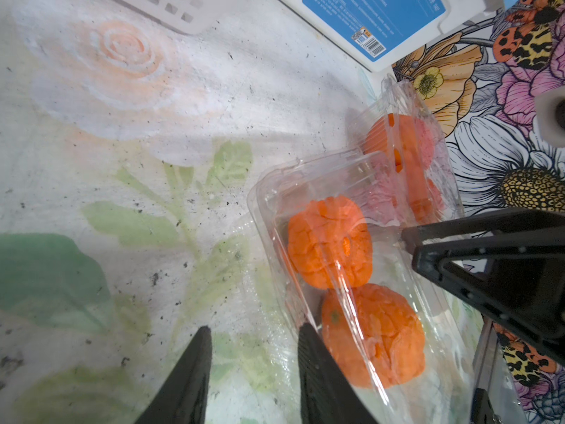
| the spot at (384, 44) distance from viewpoint (centimeters) | 37 |
| the spot at (222, 407) distance from viewpoint (centimeters) | 12 |
| the spot at (219, 154) distance from viewpoint (centimeters) | 16 |
| the spot at (488, 207) distance from viewpoint (centimeters) | 53 |
| the spot at (171, 100) distance from viewpoint (centimeters) | 14 |
| the spot at (221, 17) distance from viewpoint (centimeters) | 19 |
